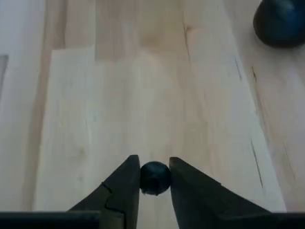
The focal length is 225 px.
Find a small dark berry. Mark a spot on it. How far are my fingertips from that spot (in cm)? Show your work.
Where the fingertips would meet: at (154, 166), depth ~ 11.0 cm
Small dark berry: at (154, 177), depth ~ 9.8 cm
Ahead = object depth - fingertip depth = 9.8 - 11.0 = -1.2 cm
Right of the fingertips ~ -0.1 cm
Down from the fingertips ~ 0.3 cm
Total distance = sqrt(ahead**2 + right**2 + down**2) = sqrt((-1.2)**2 + (-0.1)**2 + 0.3**2) = 1.2 cm
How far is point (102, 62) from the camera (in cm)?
21.1
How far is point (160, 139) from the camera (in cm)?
17.6
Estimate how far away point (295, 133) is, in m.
0.172
